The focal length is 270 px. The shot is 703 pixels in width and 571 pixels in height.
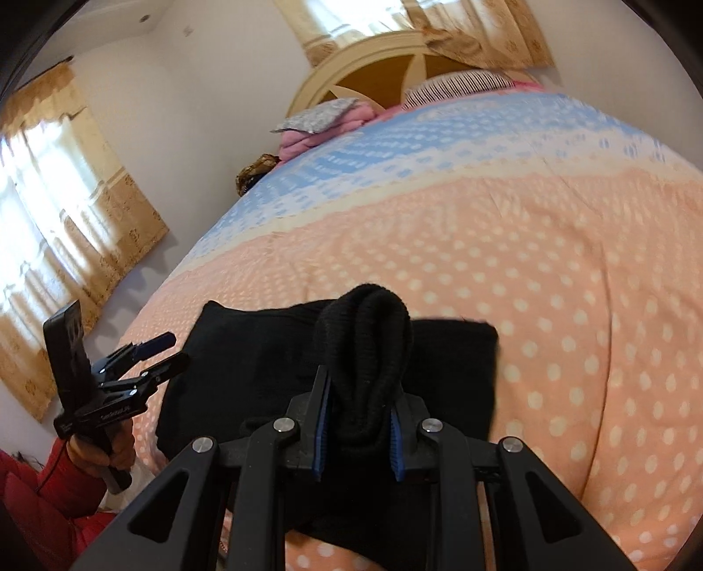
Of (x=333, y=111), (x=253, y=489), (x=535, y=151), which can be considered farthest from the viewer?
(x=333, y=111)

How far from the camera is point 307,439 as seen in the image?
0.07 meters

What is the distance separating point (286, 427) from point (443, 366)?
8.1 cm

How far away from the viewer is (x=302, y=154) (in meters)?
1.28

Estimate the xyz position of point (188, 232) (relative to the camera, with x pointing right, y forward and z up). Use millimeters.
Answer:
(-1197, 1639, 504)

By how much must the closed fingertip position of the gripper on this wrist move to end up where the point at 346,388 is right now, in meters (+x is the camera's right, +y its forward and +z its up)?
(-0.004, -0.029, 0.003)

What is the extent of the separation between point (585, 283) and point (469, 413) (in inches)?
4.43

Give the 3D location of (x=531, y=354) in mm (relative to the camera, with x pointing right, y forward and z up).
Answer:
(97, 123, -28)

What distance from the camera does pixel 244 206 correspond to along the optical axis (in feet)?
3.06

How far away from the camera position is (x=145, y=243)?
1302 millimetres

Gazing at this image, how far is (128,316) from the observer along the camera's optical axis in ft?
4.01

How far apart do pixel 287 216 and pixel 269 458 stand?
53.5 centimetres

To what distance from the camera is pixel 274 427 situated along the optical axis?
2.88 inches

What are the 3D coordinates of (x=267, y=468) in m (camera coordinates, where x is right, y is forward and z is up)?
(-0.022, 0.056, -0.042)

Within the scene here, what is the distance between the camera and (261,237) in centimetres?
51.0

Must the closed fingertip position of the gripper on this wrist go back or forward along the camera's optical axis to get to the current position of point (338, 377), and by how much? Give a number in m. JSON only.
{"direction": "back", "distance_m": 0.027}

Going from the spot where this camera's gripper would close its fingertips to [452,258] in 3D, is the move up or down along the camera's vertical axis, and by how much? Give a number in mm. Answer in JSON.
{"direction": "up", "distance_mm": 71}

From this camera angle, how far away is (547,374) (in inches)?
4.40

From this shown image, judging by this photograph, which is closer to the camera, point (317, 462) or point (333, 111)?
point (317, 462)

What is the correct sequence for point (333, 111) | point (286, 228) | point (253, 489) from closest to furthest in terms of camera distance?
point (253, 489) < point (286, 228) < point (333, 111)

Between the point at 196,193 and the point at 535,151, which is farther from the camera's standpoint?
the point at 196,193

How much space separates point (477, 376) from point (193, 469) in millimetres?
123

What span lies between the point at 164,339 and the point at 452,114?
0.94 m

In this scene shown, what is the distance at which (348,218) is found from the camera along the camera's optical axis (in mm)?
375

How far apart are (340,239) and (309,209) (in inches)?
8.56

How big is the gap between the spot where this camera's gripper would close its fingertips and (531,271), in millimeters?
134

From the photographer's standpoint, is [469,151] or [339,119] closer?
[469,151]
